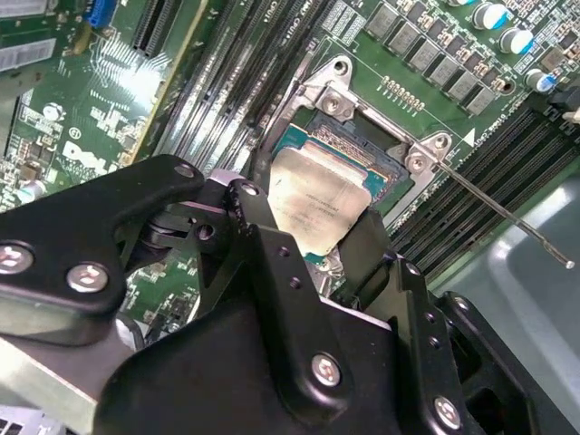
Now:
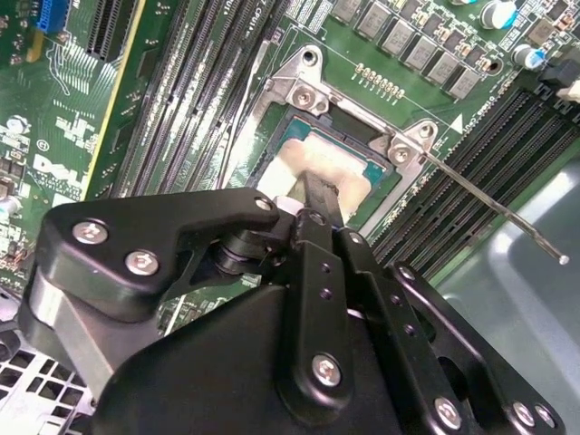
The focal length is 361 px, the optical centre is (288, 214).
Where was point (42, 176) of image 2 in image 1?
[70, 162]
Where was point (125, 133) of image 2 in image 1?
[162, 127]
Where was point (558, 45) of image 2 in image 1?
[566, 72]
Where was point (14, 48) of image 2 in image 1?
[67, 41]
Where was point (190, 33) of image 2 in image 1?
[232, 37]
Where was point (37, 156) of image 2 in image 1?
[68, 143]
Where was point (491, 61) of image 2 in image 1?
[505, 82]
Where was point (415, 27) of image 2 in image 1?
[440, 47]
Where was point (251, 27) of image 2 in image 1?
[288, 35]
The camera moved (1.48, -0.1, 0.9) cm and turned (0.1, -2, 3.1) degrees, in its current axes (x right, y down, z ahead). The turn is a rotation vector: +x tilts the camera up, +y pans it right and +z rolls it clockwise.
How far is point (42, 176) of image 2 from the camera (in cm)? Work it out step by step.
Match in image 1: (70, 162)
Lens distortion: small
Without the rotation = (70, 162) rotated by (-0.1, 2, -3.1) degrees = (84, 175)
Disparity in x = 84 − 42 = 42 px
Pixels from centre = 84 − 288 = -204 px
Depth = (focal length × move right − pixels from centre × move ahead) ÷ disparity = (361 × 1.48 − (-204) × 0.9) ÷ 42 = (534.28 − (-183.6)) ÷ 42 = 717.88 ÷ 42 = 17.1 cm
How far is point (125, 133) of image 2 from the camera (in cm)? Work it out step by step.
Match in image 1: (162, 127)
Lens distortion: small
Without the rotation = (162, 127) rotated by (-0.1, 2, -3.1) degrees = (172, 135)
Disparity in x = 172 − 125 = 47 px
Pixels from centre = 172 − 288 = -116 px
Depth = (focal length × move right − pixels from centre × move ahead) ÷ disparity = (361 × 1.48 − (-116) × 0.9) ÷ 47 = (534.28 − (-104.4)) ÷ 47 = 638.68 ÷ 47 = 13.6 cm
